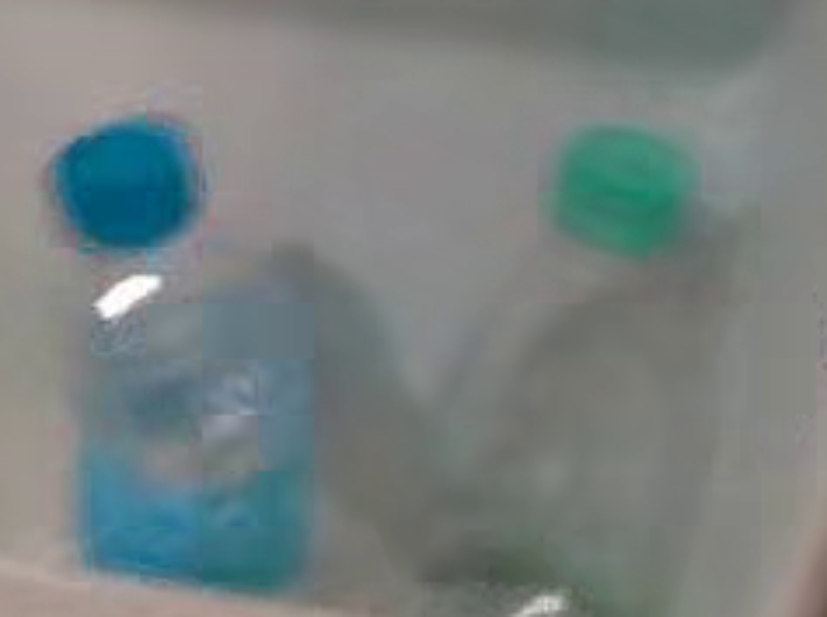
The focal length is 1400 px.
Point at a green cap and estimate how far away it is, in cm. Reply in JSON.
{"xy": [619, 179], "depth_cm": 28.0}
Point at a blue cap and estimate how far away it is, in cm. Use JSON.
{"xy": [123, 179], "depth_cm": 28.3}
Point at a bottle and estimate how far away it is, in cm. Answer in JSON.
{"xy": [193, 395], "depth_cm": 30.8}
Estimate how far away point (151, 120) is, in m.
0.317
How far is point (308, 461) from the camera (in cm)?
34.1
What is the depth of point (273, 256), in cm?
32.8
